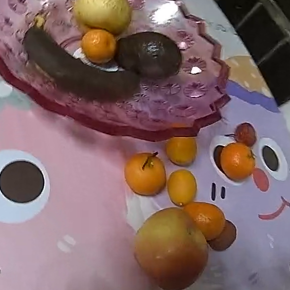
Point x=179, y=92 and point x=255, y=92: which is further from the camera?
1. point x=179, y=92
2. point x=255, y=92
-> 2
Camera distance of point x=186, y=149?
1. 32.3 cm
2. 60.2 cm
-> 1
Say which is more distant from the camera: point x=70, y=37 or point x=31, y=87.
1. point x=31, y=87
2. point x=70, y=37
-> 2
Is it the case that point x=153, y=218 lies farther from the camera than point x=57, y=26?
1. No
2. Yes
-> 1
